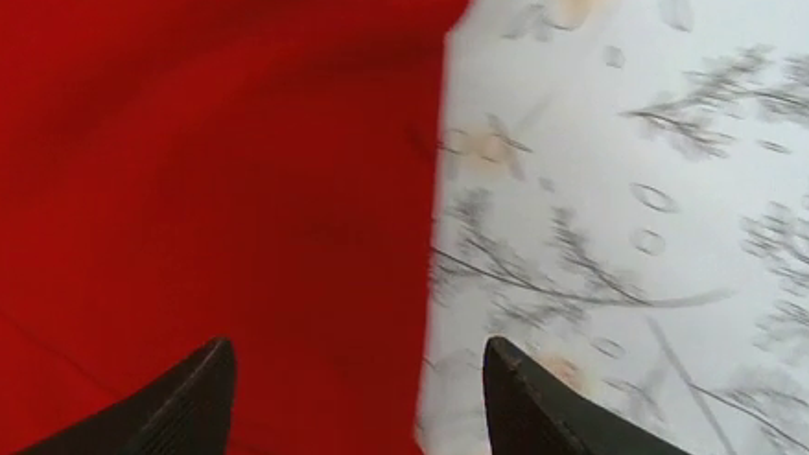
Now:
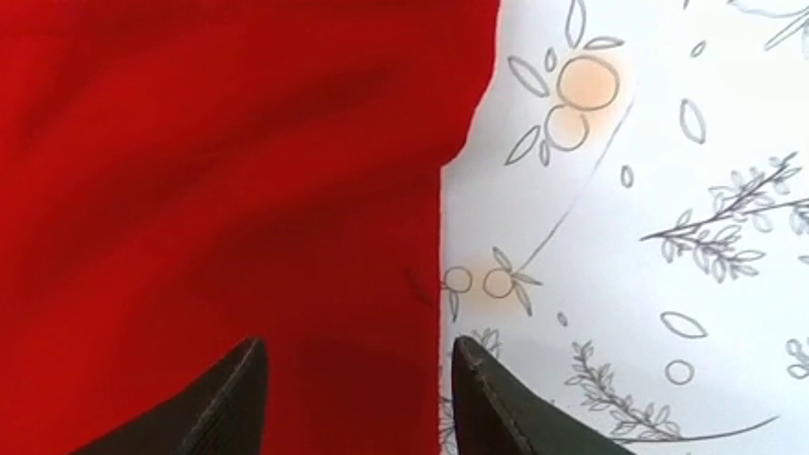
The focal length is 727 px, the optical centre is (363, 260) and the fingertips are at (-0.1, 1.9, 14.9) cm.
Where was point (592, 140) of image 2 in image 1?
[586, 22]
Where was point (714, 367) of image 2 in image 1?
[680, 239]
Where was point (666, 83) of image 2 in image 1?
out of view
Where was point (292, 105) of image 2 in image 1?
out of view
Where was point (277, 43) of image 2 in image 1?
out of view
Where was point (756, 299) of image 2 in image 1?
[722, 178]
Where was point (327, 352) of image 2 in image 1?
[333, 199]
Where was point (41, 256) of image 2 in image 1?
[88, 91]
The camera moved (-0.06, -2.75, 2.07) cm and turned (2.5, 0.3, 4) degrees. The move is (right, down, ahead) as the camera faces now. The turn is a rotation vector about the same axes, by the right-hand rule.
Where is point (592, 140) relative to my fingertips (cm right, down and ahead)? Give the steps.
Same point in image 1: (586, 22)
Lens distortion: small
Without the rotation = (586, 22) rotated by (-2.5, -0.3, -4) degrees = (563, 42)
Parallax in y = 42 − 140 = -98 px
Pixels from centre = 42 − 260 = -218 px
Depth = (focal length × move down − pixels from centre × move ahead) ÷ parallax = (727 × (-2.75) − (-218) × 2.07) ÷ (-98) = (-1999.25 − (-451.26)) ÷ (-98) = -1547.99 ÷ (-98) = 15.8 cm
Right of the camera = (x − centre x) × depth ÷ focal length = (592 − 363) × 15.8 ÷ 727 = 5.0 cm
Down from the camera = (y − centre y) × depth ÷ focal length = (140 − 260) × 15.8 ÷ 727 = -2.6 cm
Offset = (right, down, depth) − fingertips = (5.0, -2.6, 15.8) − (-0.1, 1.9, 14.9) = (5.1, -4.5, 0.9) cm
If I closed now, would that point be between the fingertips? no
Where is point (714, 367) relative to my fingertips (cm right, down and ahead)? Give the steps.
Same point in image 1: (680, 239)
Lens distortion: small
Without the rotation = (680, 239) rotated by (-2.5, -0.3, -4) degrees = (674, 249)
Parallax in y = 249 − 367 = -118 px
Pixels from centre = 249 − 260 = -11 px
Depth = (focal length × move down − pixels from centre × move ahead) ÷ parallax = (727 × (-2.75) − (-11) × 2.07) ÷ (-118) = (-1999.25 − (-22.77)) ÷ (-118) = -1976.48 ÷ (-118) = 16.7 cm
Right of the camera = (x − centre x) × depth ÷ focal length = (714 − 363) × 16.7 ÷ 727 = 8.1 cm
Down from the camera = (y − centre y) × depth ÷ focal length = (367 − 260) × 16.7 ÷ 727 = 2.5 cm
Offset = (right, down, depth) − fingertips = (8.1, 2.5, 16.7) − (-0.1, 1.9, 14.9) = (8.2, 0.6, 1.8) cm
If I closed now, would that point be between the fingertips? no
